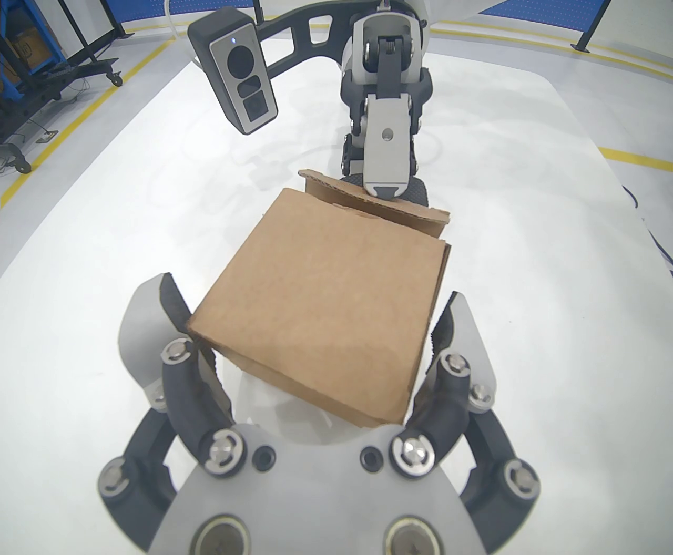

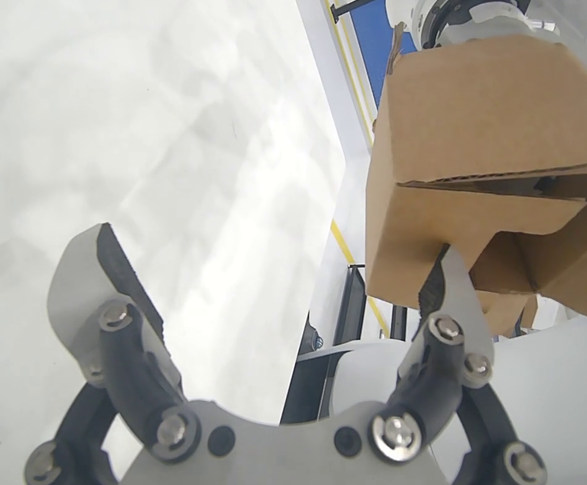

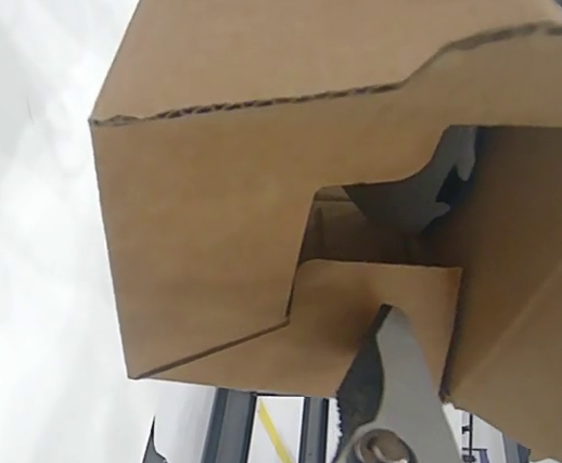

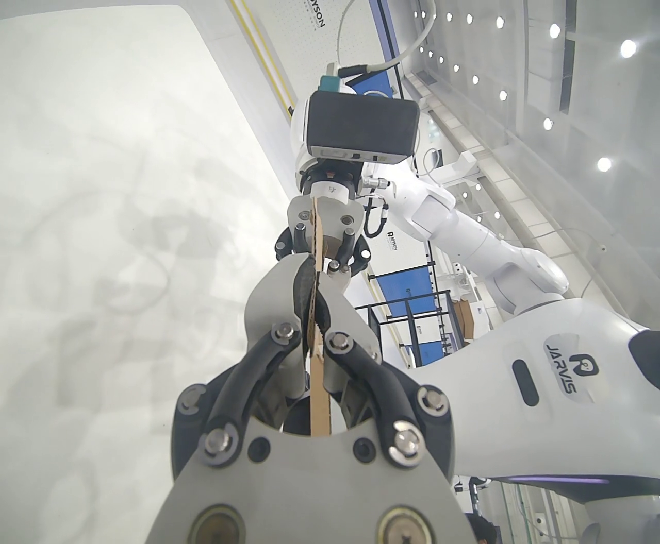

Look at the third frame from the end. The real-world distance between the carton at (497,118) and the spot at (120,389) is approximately 138mm.
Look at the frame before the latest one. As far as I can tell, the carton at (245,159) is 87mm from the camera.
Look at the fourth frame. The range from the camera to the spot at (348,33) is 2213mm.
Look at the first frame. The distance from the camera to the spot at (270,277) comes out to 101mm.
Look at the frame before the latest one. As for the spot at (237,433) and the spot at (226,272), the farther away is the spot at (237,433).
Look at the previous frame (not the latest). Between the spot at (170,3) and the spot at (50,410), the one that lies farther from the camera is the spot at (50,410).
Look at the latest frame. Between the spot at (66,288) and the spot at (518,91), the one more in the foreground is the spot at (66,288).
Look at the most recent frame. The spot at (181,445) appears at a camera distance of 62mm.
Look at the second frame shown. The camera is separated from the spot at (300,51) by 511mm.
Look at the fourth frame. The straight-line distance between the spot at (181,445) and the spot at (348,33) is 3206mm.
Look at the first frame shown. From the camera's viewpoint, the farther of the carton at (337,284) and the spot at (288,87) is the spot at (288,87).
